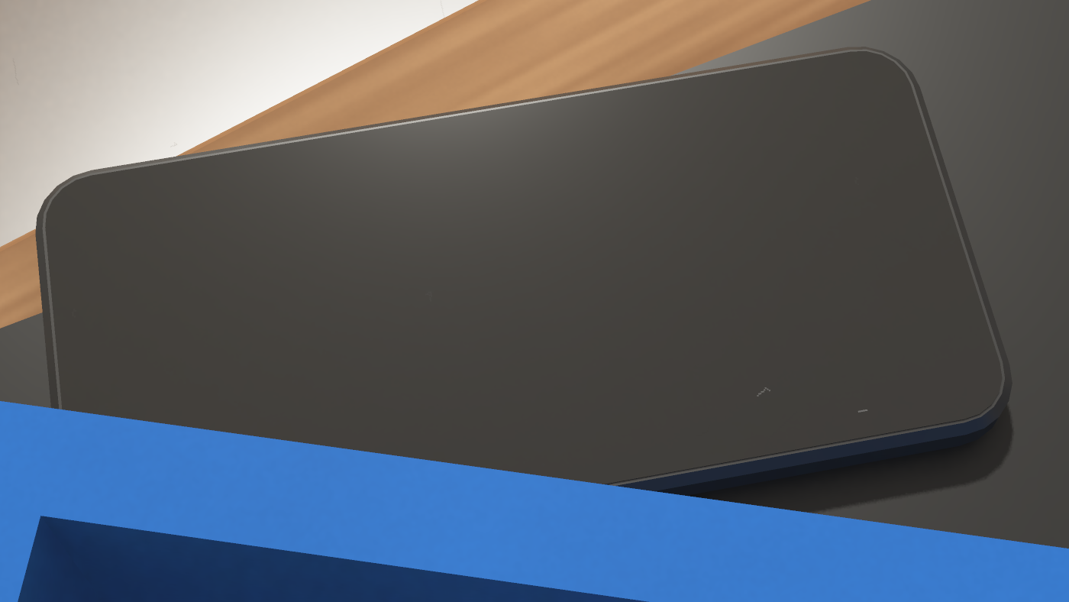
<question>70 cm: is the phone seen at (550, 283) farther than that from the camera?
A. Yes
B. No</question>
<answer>B</answer>
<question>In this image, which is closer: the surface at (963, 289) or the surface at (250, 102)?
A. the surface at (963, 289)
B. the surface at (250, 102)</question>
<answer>A</answer>
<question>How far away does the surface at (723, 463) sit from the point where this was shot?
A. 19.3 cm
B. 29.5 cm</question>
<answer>B</answer>
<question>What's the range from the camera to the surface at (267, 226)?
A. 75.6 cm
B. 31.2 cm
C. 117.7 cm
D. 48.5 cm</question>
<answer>B</answer>
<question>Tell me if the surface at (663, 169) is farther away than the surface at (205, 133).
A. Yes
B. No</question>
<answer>B</answer>
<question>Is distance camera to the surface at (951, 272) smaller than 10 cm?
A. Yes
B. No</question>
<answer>B</answer>
